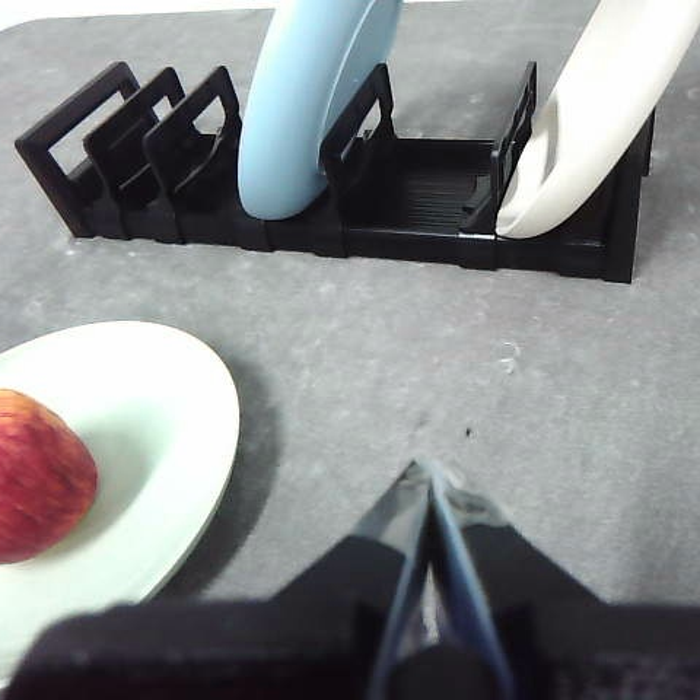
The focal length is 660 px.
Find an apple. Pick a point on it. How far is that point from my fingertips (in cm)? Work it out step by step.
Where the fingertips would meet: at (431, 474), depth: about 13.4 cm
Apple: at (12, 474), depth: about 26.7 cm
Forward = object depth - fingertip depth = 26.7 - 13.4 = 13.3 cm
Right of the fingertips: about -16.9 cm
Down from the fingertips: about 2.5 cm
Straight-line distance = sqrt(forward^2 + right^2 + down^2) = sqrt(13.3^2 + (-16.9)^2 + 2.5^2) = 21.7 cm
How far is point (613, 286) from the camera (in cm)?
37.1
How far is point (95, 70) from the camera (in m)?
0.707
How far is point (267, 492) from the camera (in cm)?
31.5
